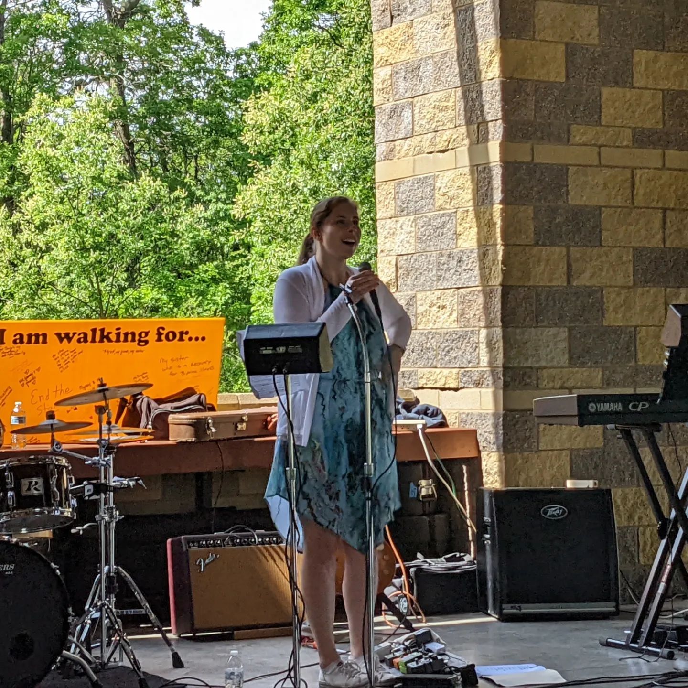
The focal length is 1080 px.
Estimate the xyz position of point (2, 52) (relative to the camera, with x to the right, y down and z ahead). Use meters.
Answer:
(-6.72, -5.72, 21.23)

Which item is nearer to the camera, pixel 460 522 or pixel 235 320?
pixel 460 522

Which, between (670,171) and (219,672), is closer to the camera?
(219,672)

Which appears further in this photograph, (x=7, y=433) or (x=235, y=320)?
(x=235, y=320)

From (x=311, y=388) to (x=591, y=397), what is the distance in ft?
3.61

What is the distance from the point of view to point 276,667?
13.6 feet

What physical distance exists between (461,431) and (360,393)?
178 cm

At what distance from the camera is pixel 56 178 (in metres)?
19.8

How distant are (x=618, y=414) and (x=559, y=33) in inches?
86.8

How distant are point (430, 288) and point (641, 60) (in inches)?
61.2

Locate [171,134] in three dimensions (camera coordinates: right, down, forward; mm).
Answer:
(-3344, -4058, 20984)

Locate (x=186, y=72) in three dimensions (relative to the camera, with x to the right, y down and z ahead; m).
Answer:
(-3.17, -5.46, 21.72)

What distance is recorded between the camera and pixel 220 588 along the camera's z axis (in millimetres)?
4715

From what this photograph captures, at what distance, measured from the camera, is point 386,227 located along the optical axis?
5727mm

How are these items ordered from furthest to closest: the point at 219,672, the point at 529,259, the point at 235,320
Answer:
the point at 235,320 > the point at 529,259 > the point at 219,672

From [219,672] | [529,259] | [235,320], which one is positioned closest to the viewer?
[219,672]

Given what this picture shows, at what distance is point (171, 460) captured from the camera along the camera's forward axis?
5.03 metres

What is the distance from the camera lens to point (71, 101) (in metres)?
19.3

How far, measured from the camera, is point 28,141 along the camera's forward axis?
19.6 meters

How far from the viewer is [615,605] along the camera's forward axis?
4965 mm

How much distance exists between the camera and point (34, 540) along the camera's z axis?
15.1ft

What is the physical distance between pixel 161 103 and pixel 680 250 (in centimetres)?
1697

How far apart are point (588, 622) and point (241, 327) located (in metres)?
15.6
